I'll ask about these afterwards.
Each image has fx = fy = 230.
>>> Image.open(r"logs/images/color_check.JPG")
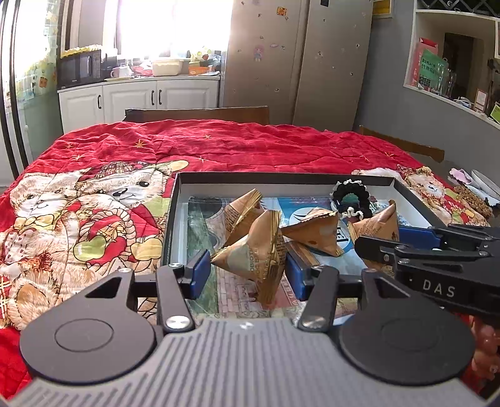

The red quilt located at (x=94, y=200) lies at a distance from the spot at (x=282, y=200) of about 9.5 inches.
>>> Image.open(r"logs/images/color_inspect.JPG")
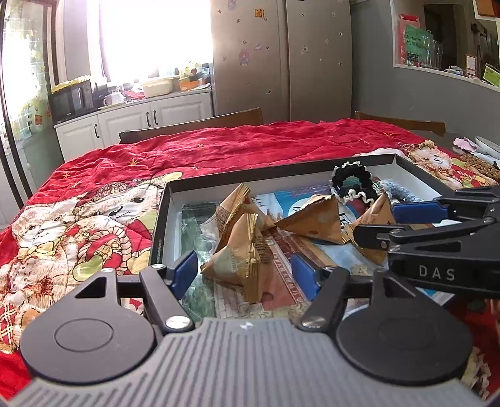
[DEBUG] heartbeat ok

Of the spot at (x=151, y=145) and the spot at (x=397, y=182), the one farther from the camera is the spot at (x=151, y=145).
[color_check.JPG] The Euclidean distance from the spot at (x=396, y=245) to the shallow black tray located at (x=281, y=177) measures 6.4 inches.
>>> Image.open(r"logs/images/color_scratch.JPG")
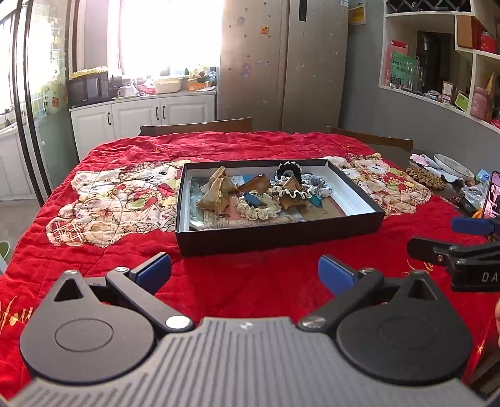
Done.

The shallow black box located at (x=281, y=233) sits 11.9 inches from the camera.
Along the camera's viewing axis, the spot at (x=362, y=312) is 2.4 inches out.
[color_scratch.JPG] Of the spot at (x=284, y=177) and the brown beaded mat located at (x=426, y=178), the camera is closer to the spot at (x=284, y=177).
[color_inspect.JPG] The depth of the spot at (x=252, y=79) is 48.1 inches.
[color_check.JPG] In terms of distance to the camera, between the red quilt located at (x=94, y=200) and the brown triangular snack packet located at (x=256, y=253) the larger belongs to the red quilt.
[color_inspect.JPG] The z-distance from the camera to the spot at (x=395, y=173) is 11.6 inches.
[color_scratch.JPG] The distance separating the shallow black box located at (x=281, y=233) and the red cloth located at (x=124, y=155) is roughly 19.8 inches.
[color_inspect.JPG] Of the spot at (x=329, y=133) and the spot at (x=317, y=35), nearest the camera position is the spot at (x=329, y=133).
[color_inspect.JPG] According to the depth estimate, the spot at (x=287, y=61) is 47.2 inches from the camera.
